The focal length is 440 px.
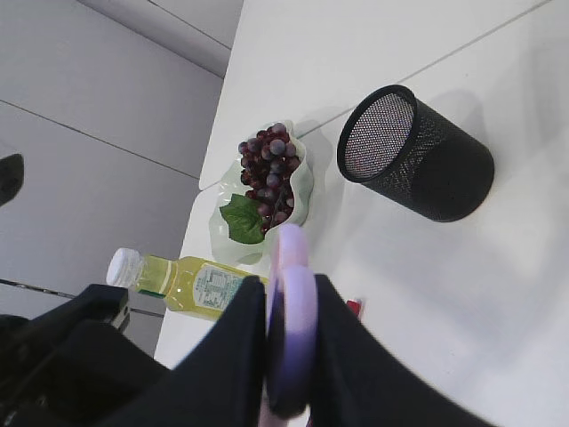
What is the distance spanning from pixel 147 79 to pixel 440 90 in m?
1.070

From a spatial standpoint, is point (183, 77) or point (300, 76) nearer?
point (300, 76)

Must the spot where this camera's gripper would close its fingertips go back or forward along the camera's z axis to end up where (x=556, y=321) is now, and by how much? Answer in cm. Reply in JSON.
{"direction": "forward", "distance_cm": 16.7}

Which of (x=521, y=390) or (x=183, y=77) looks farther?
(x=183, y=77)

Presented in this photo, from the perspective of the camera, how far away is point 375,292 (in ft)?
1.389

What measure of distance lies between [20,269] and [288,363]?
1.109m

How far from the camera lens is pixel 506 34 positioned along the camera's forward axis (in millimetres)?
402

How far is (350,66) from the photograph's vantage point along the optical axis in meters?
0.602

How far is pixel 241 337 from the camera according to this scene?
8.6 centimetres

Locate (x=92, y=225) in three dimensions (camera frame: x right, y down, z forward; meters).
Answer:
(-0.496, 0.074, 1.121)

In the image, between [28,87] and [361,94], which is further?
[28,87]

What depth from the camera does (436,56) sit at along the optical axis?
18.44 inches

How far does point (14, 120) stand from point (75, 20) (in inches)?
13.70

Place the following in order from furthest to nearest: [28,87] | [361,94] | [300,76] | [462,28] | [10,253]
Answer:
[28,87] → [10,253] → [300,76] → [361,94] → [462,28]

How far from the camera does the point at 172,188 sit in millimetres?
1278

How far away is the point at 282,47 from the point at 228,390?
820 millimetres

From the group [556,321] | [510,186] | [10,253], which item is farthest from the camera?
[10,253]

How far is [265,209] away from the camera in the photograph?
53.9 cm

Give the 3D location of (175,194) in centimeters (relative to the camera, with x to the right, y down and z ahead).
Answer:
(-32.5, -0.6, 127.9)

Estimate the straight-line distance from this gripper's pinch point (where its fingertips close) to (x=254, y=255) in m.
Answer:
0.430

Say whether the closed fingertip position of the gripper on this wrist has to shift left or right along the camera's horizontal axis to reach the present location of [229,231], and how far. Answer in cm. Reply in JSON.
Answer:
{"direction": "left", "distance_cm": 7.6}

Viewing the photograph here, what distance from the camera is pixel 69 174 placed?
3.650ft

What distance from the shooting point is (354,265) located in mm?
460

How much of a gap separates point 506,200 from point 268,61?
0.612 m

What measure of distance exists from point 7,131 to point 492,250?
1101 millimetres

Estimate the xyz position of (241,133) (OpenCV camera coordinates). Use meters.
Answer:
(-0.087, -0.121, 0.843)

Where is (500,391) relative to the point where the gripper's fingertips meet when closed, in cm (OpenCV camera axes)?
(14.8, 10.8, 17.9)
